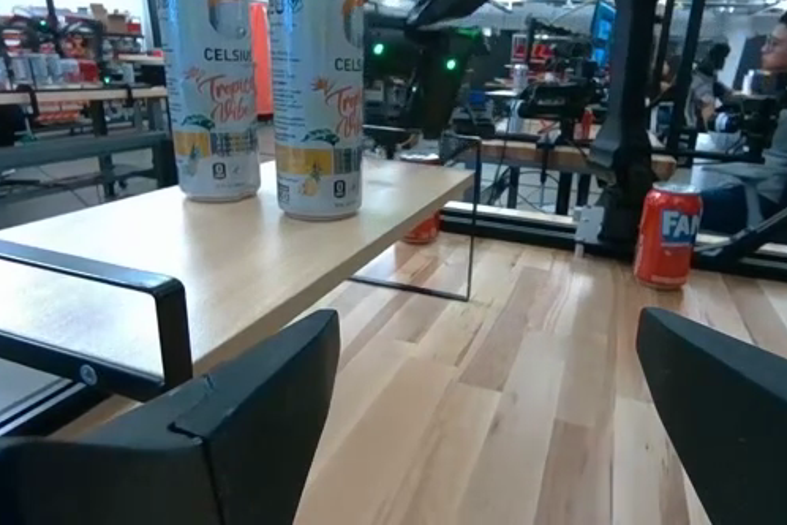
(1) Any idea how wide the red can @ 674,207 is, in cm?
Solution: 6.4
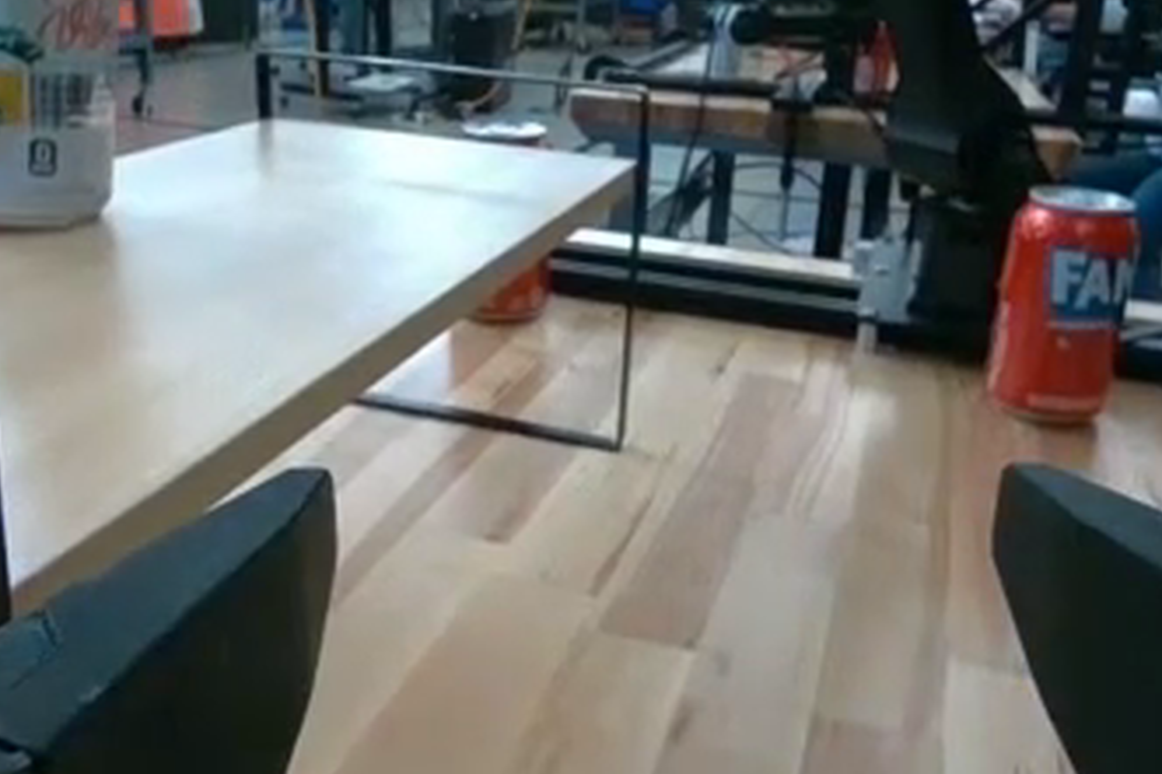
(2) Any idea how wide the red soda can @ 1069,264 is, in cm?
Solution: 6.4
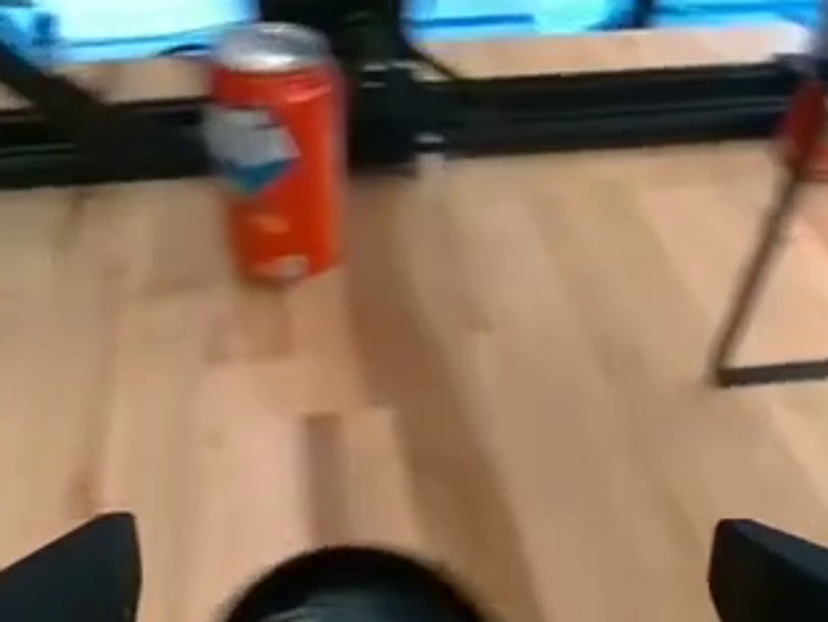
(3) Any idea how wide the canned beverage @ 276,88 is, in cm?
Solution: 6.6
